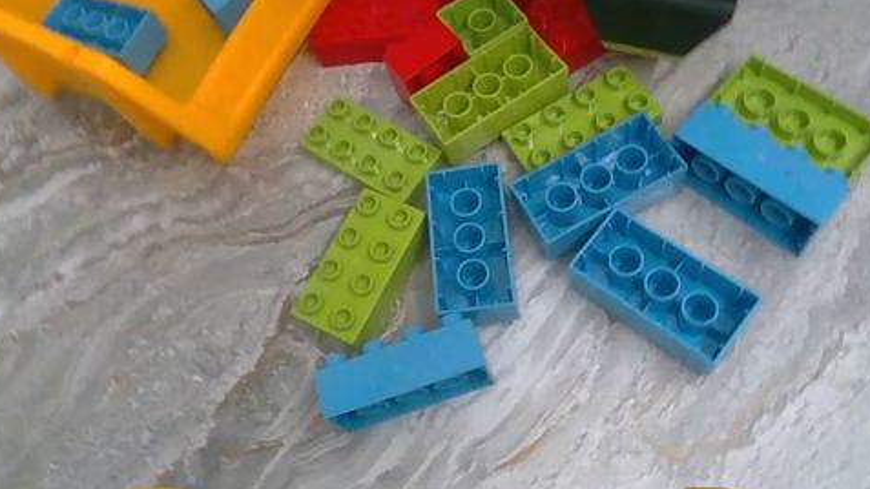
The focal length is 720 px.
How far back from the lens is the blue brick?
I'd say 265mm.
Measure longest side of the blue brick.
About 64mm.
